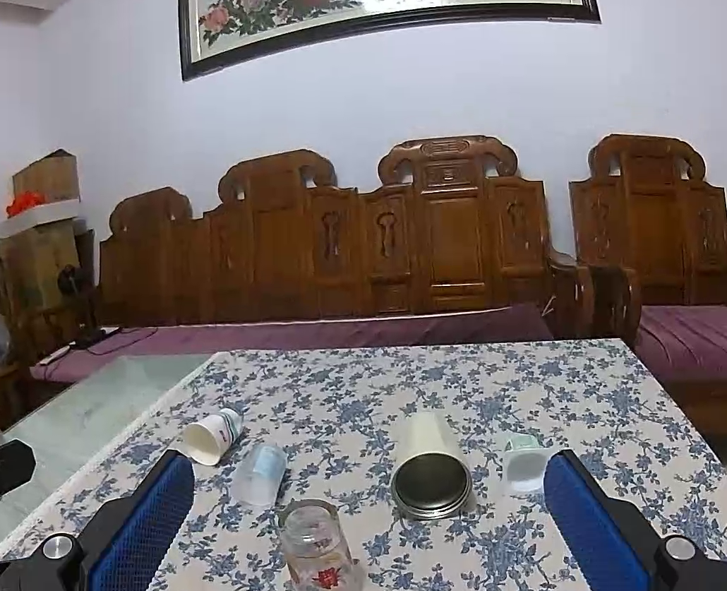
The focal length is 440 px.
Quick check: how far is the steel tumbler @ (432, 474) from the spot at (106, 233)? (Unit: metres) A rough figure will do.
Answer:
2.21
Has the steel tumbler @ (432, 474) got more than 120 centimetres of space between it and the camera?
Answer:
No.
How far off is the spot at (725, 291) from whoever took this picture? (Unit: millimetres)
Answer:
1248
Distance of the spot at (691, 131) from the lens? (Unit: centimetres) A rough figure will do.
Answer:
129
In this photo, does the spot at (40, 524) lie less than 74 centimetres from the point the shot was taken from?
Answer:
Yes.
